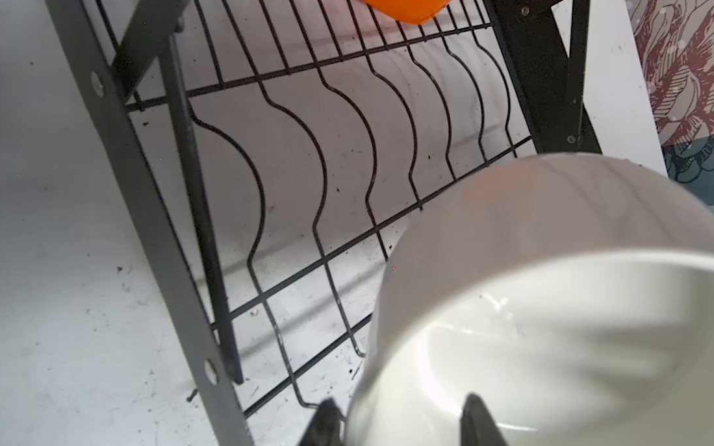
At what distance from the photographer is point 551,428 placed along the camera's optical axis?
14.3 cm

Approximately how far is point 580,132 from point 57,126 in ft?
1.008

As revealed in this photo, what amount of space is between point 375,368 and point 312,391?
158 millimetres

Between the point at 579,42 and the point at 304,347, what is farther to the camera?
the point at 579,42

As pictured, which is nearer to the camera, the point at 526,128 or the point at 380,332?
the point at 380,332

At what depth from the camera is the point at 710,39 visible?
0.514 meters

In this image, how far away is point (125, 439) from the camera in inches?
7.72

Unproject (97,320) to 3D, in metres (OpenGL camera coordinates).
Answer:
(-0.103, -0.035, -0.193)

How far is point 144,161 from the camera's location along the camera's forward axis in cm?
14.0

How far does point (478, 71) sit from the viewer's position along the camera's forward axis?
0.320 m

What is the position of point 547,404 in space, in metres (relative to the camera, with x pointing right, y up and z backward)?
(0.061, -0.053, -0.142)

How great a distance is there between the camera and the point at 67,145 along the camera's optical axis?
191mm

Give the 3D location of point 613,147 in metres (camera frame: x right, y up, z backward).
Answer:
(0.283, 0.078, -0.452)

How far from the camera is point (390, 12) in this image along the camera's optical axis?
256mm

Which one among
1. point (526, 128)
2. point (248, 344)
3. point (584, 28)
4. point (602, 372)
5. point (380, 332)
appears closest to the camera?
point (380, 332)

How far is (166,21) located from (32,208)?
11.9cm

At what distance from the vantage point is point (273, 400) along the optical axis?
22.8 centimetres

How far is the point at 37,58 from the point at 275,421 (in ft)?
0.596

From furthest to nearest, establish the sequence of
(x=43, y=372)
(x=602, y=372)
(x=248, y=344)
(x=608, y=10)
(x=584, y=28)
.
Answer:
(x=608, y=10)
(x=584, y=28)
(x=248, y=344)
(x=43, y=372)
(x=602, y=372)

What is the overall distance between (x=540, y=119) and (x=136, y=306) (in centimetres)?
28.8

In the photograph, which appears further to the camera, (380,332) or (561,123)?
(561,123)

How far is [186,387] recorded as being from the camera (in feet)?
0.686

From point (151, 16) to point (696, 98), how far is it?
681 mm
